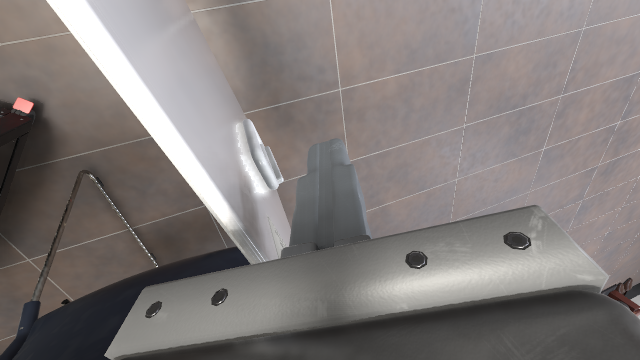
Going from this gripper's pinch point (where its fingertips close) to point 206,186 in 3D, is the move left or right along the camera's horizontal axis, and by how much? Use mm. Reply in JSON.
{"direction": "left", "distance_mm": 49}

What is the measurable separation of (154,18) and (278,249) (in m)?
0.145

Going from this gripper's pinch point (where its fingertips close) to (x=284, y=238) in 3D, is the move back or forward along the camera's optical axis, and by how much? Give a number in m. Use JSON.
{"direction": "forward", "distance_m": 0.074}

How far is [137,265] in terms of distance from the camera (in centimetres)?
106.2

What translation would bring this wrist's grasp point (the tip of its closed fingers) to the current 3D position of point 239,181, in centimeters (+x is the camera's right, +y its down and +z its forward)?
(-5.2, 1.5, 0.0)

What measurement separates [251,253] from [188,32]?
0.243m

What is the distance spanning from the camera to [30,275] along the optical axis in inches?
37.22

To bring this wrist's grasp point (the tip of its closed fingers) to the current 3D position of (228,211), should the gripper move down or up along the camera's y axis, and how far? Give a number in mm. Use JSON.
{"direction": "down", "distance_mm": 27}

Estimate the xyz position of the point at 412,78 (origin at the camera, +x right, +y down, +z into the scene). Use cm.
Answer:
(36.7, -40.3, 105.8)

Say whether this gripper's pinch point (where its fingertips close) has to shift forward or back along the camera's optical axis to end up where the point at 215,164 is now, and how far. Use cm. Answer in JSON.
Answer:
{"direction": "back", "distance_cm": 3.6}

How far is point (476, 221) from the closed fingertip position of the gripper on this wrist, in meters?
0.099

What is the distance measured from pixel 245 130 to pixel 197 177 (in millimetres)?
257

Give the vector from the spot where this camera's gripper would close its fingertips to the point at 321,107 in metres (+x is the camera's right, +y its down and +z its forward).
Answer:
(0.000, -0.257, 0.841)

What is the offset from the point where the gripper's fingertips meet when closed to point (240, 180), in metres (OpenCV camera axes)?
(-0.053, 0.014, 0.004)

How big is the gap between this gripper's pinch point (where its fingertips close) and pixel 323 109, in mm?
883

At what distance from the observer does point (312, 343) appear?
0.172 ft

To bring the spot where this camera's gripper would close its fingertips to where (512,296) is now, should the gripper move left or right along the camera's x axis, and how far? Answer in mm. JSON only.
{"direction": "right", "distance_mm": 30}

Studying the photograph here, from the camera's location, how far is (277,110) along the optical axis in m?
0.948

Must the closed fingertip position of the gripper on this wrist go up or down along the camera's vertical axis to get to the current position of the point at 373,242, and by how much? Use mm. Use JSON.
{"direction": "down", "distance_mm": 30}

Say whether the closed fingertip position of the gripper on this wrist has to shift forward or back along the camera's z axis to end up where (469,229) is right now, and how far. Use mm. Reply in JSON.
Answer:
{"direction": "back", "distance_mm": 92}
